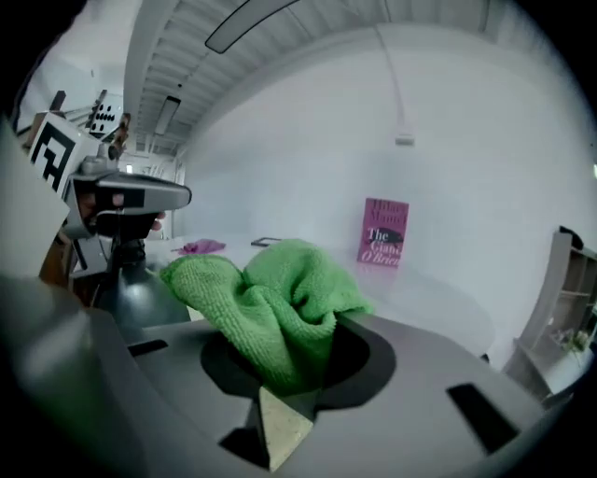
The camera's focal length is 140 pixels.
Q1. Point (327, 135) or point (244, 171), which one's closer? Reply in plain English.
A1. Should be point (327, 135).

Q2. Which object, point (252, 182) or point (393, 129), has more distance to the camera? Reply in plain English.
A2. I think point (252, 182).

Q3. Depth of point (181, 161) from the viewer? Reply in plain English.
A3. The depth is 215.9 cm.

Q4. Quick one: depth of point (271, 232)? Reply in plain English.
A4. Estimated at 93.3 cm.

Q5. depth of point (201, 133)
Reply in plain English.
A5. 160.6 cm, roughly.

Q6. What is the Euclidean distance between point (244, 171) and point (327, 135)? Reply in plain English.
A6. It comes to 71.4 cm.

